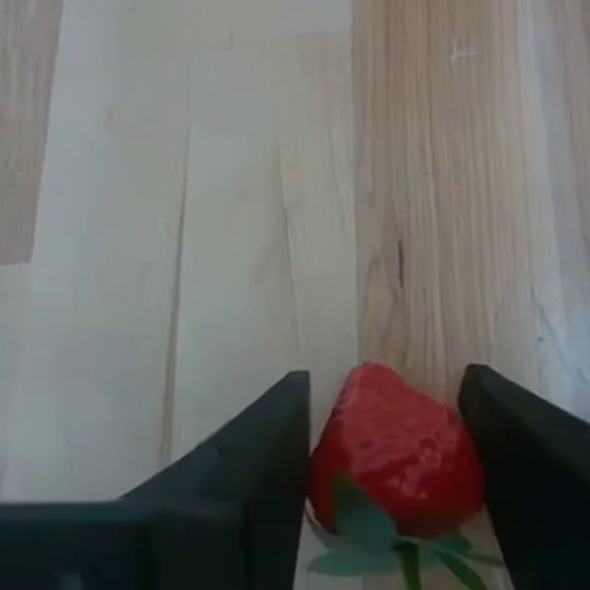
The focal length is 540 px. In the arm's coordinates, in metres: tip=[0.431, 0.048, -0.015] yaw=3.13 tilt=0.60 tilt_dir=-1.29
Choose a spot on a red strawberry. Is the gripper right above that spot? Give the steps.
Red strawberry: pixel (395, 443)
Going straight down, the gripper lands at: (390, 388)
Gap right in the picture ≈ 0.003 m
Gap up in the picture ≈ -0.010 m
Picture right, in the arm's axes = (cos(yaw), sin(yaw)) = (cos(3.13), sin(3.13)) = (-1.000, 0.012)
Picture up, in the arm's axes = (-sin(yaw), cos(yaw)) = (-0.012, -1.000)
Move = gap right × picture right + gap up × picture up = 0.003 × (-1.000, 0.012) + (-0.010) × (-0.012, -1.000) = (-0.003, 0.010) m
Target = tip + move = (0.431, 0.048) + (-0.003, 0.010) = (0.428, 0.058) m
Length of the move = √((-0.003)² + 0.010²) = 0.010 m
Lined up (within 0.02 m)? 0.010 < 0.02, so yes
